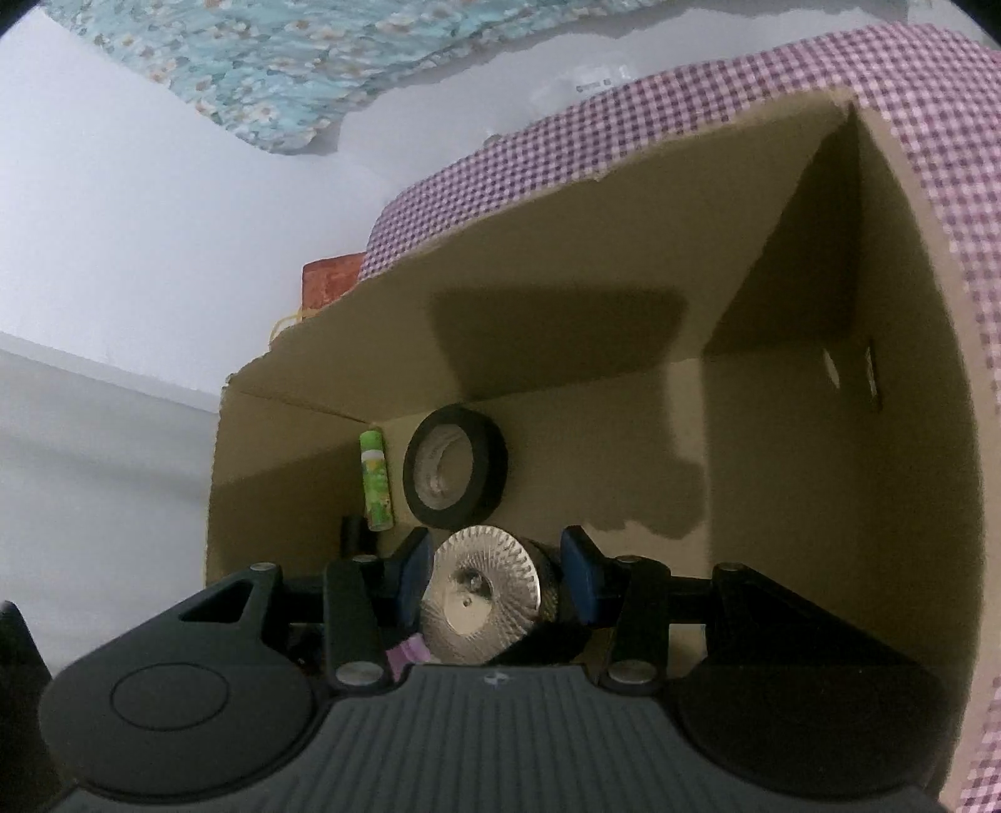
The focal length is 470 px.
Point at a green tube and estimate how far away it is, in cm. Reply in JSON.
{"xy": [375, 478], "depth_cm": 28.0}
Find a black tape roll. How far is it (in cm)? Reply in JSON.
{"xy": [456, 471], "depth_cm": 24.2}
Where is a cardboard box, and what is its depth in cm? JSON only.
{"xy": [563, 300], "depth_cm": 13.7}
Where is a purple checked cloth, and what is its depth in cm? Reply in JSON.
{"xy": [751, 82], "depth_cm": 16.5}
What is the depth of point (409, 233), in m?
0.34
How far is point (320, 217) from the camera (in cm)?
84.5
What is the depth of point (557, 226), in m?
0.10
